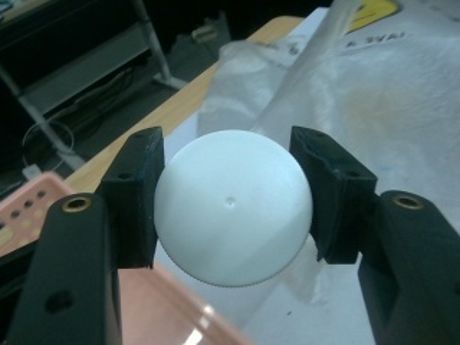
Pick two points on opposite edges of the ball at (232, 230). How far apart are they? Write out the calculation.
Physical size: about 4.7 cm
Endpoints: (232, 130), (232, 286)
Size in pixels = 286 - 130 = 156 px
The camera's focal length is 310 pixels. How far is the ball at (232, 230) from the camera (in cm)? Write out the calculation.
Depth = focal length * physical size / size in pixels = 310 * 4.7 / 156 = 9.3 cm
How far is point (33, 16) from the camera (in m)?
0.91
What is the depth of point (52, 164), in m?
1.57
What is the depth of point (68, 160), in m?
1.56
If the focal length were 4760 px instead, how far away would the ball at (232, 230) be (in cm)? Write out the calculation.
Depth = focal length * physical size / size in pixels = 4760 * 4.7 / 156 = 143.4 cm
